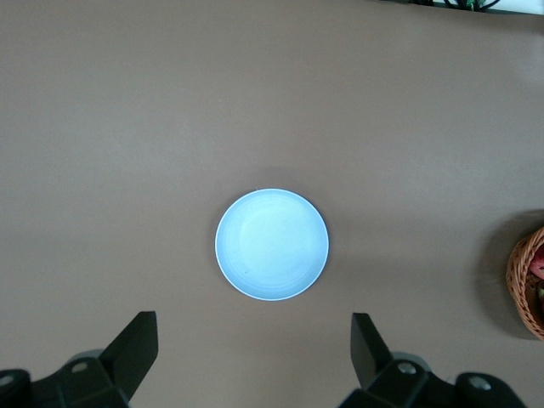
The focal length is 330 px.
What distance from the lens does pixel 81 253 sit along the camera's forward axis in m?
0.600

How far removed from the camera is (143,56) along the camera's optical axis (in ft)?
1.885

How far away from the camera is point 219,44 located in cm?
57.6

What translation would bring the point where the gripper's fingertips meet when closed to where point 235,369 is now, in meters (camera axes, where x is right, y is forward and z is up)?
(-0.063, 0.458, -0.245)

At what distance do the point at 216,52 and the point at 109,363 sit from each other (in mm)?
569

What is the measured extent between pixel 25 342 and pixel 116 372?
2.212 feet

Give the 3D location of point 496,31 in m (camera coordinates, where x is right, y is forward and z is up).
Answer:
(0.397, 0.585, 0.316)

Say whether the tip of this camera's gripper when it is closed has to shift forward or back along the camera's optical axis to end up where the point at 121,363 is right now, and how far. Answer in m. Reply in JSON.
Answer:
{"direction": "back", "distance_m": 0.048}

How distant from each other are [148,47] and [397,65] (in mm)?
442

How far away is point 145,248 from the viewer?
1.973ft

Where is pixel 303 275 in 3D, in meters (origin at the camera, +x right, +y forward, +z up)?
(0.051, 0.594, -0.123)

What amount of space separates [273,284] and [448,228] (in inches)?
13.42

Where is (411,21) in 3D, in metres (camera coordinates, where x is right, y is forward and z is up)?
(0.244, 0.580, 0.331)

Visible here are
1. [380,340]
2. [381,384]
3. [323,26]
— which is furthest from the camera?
[323,26]

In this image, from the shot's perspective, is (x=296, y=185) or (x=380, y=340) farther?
(x=296, y=185)

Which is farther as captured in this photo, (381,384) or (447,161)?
(447,161)

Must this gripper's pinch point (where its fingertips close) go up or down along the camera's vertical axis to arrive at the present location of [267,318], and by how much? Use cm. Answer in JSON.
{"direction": "down", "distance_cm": 14.5}

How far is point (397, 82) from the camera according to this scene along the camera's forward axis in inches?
23.11

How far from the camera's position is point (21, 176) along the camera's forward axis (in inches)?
23.09

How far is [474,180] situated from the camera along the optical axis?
0.603m

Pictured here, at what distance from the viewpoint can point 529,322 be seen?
564 millimetres

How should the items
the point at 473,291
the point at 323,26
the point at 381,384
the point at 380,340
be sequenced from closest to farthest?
the point at 381,384
the point at 380,340
the point at 323,26
the point at 473,291

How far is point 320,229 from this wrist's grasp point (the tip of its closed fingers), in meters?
0.432

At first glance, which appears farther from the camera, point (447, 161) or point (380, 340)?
point (447, 161)

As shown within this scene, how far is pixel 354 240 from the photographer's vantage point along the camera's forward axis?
60.8 cm

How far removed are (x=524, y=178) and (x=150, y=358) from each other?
0.703m

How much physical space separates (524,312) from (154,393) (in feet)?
2.244
